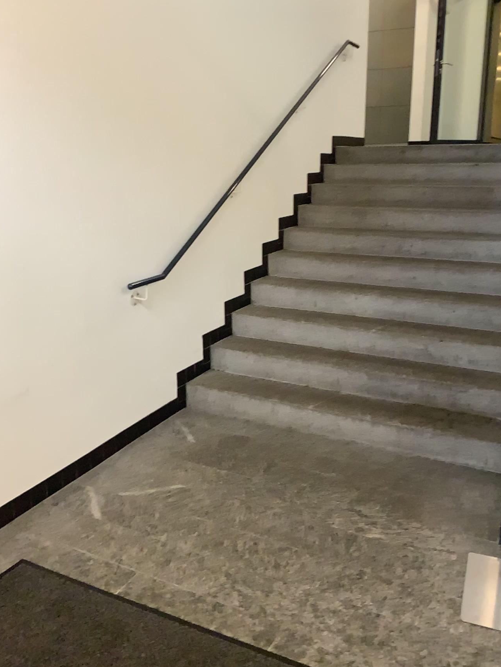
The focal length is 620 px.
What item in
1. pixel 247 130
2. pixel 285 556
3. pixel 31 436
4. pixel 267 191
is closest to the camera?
pixel 285 556

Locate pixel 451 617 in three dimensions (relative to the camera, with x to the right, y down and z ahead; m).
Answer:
(0.67, 0.95, 2.12)

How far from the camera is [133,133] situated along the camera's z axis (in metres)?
3.11

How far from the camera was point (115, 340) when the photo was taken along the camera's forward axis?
3.22 meters

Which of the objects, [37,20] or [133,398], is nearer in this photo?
[37,20]

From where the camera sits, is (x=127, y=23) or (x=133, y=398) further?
(x=133, y=398)

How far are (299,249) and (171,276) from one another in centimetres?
142

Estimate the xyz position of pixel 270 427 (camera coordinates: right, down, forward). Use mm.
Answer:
(114, 540, 3574)

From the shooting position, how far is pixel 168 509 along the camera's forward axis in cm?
278

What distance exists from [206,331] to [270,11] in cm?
236

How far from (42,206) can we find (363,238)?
267cm

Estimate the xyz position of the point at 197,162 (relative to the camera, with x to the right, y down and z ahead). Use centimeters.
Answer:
(-32, -103, 370)

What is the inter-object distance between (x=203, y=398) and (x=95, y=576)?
5.14 feet

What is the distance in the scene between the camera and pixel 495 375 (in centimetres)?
349

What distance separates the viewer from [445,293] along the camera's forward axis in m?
4.07

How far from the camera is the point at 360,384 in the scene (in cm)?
365

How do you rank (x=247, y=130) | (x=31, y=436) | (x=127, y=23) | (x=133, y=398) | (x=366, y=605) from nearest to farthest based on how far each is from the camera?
(x=366, y=605)
(x=31, y=436)
(x=127, y=23)
(x=133, y=398)
(x=247, y=130)

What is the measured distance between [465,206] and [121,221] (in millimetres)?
2958

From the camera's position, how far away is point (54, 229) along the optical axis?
2713 millimetres

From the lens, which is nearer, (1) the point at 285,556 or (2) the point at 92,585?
(2) the point at 92,585

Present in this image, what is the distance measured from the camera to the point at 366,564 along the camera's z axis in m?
2.40

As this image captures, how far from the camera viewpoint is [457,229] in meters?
4.58

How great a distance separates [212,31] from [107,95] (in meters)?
1.13
